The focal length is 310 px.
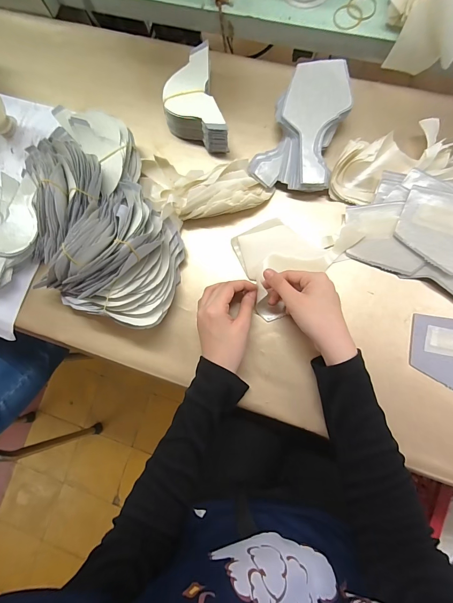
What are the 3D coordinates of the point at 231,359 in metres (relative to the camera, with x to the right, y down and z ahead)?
(0.006, 0.071, 0.380)

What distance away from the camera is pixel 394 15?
0.432 meters

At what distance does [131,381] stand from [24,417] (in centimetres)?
38.1

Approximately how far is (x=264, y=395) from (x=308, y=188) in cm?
29.1

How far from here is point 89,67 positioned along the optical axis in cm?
52.0

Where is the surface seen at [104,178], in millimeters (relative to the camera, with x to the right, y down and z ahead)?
(-172, -173, 433)

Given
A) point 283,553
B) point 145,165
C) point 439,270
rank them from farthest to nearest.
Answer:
point 145,165
point 439,270
point 283,553

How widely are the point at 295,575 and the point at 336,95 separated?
0.567m

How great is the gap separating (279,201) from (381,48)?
0.271m

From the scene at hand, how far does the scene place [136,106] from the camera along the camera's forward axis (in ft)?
1.635

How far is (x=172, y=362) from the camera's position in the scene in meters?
0.430

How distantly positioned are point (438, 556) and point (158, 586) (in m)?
0.278

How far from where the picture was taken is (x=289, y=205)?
456 mm

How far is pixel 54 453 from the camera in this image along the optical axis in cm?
109.0

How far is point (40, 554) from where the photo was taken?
1051 mm

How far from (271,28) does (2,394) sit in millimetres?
797

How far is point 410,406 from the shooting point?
0.394 meters

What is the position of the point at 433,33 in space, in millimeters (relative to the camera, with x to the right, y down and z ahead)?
(278, -358, 413)

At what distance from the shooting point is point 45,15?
0.538 metres

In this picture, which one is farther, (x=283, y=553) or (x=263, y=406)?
(x=263, y=406)

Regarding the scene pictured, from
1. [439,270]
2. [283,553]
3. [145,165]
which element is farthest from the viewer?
[145,165]

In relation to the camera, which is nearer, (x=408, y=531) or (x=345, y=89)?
(x=408, y=531)

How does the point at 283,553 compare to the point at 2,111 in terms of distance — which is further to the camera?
the point at 2,111
